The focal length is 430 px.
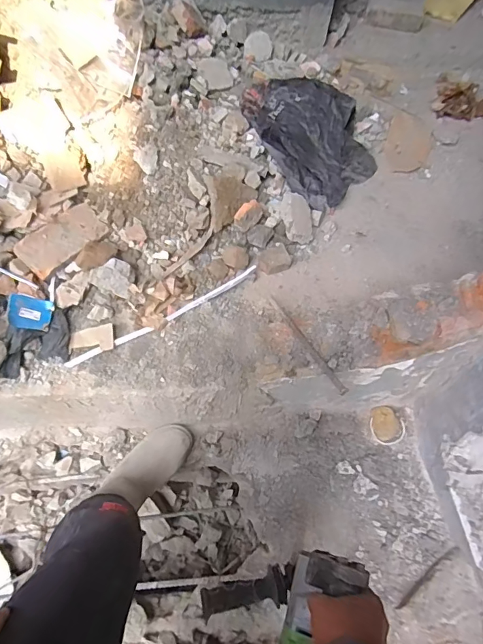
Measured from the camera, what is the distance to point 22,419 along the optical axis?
1089mm

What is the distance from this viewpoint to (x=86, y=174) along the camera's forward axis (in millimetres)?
1062

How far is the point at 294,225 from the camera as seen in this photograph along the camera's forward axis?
1.120 meters

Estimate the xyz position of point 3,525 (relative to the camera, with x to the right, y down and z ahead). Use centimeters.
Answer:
(-74.1, 63.1, 133.8)

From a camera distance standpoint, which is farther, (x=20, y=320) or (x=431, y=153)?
(x=431, y=153)

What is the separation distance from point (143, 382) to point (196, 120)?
747 mm

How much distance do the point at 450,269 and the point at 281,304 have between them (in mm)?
474

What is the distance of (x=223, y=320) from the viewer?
101.3 centimetres

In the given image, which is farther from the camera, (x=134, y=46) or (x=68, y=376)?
(x=134, y=46)

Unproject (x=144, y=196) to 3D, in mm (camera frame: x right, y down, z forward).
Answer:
(-237, -306, 1051)

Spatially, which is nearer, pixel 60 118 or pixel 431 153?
pixel 60 118

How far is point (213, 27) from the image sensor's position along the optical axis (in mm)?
1370

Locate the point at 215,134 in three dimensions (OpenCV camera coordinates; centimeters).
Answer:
(-6.8, -50.1, 115.0)

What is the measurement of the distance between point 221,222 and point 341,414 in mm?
597

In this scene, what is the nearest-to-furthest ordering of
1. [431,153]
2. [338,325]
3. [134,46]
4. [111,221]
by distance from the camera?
[338,325] → [111,221] → [134,46] → [431,153]

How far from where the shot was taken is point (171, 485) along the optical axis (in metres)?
1.333

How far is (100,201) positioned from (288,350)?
589mm

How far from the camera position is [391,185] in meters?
1.316

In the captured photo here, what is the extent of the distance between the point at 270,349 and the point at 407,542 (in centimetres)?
58.6

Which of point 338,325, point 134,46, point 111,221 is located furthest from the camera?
point 134,46

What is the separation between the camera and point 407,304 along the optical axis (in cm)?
87.1

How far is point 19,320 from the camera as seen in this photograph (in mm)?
931

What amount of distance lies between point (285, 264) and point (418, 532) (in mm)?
735
